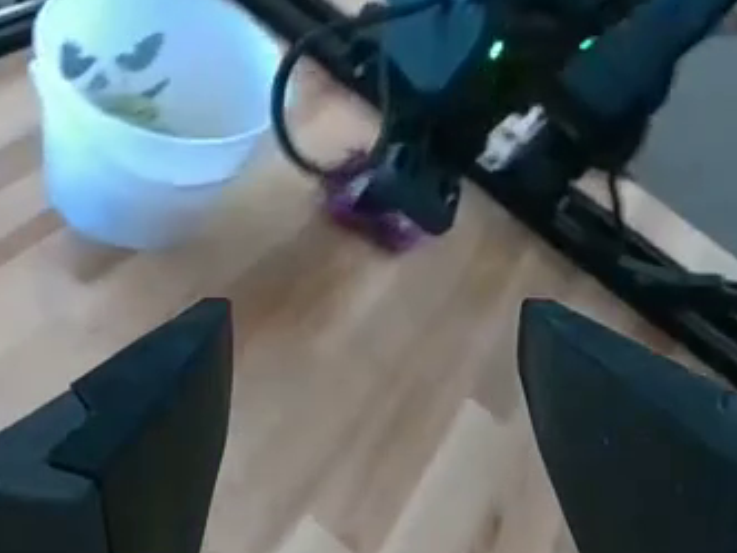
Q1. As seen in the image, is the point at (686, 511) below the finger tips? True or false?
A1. True.

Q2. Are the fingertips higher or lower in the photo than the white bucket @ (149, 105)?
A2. Lower.

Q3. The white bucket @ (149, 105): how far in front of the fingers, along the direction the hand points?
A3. 39.4 centimeters.

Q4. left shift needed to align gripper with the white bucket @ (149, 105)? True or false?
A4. True.

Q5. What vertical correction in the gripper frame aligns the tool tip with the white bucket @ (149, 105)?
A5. Down 4.6 centimeters.

